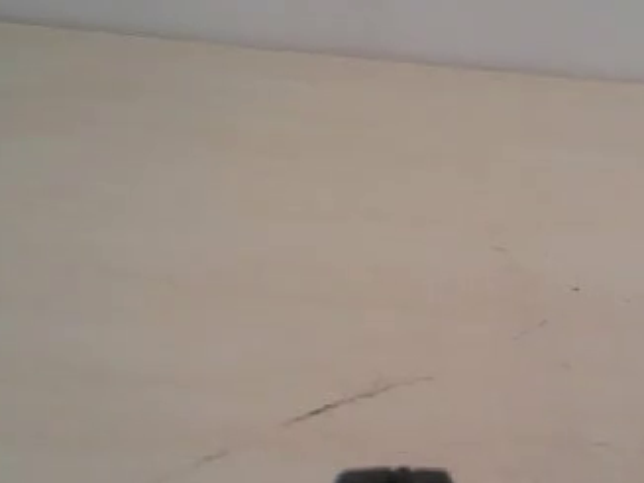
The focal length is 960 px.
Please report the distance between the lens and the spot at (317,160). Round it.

0.55 metres.

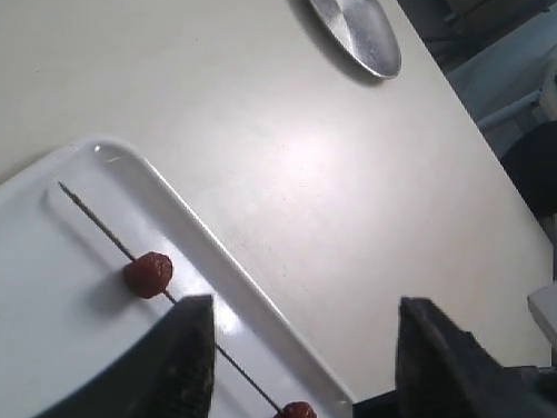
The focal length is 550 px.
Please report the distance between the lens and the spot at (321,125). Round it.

0.51 metres.

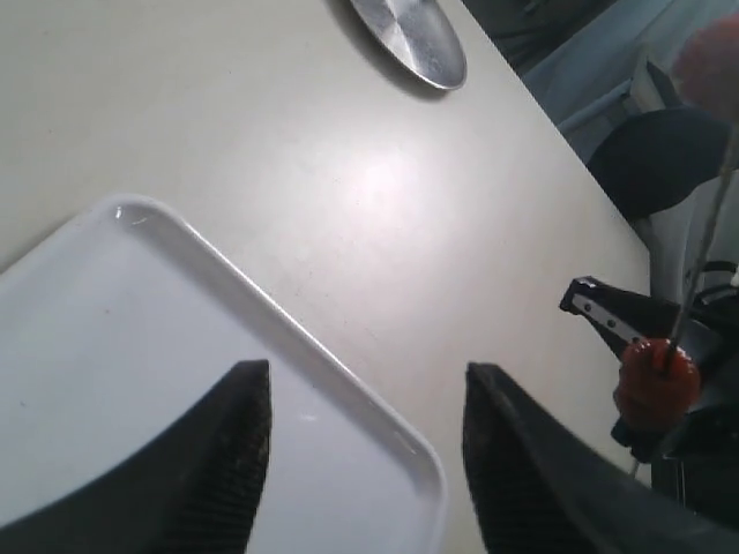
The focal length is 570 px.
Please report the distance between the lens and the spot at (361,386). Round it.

0.34 metres.

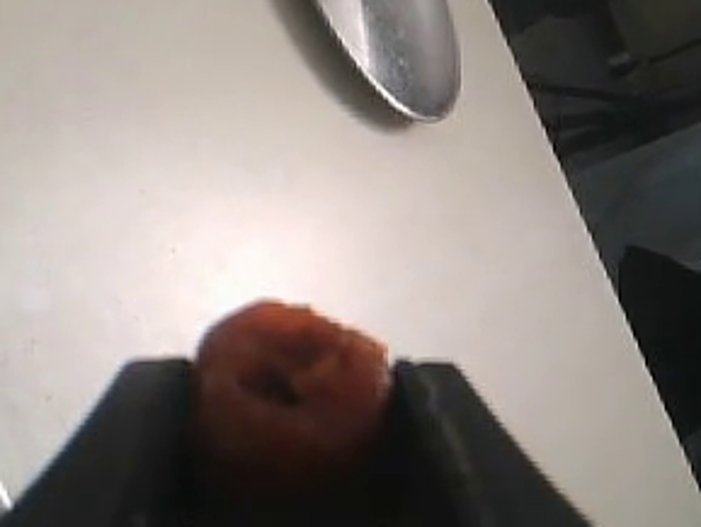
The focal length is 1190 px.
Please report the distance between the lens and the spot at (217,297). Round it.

0.47 metres.

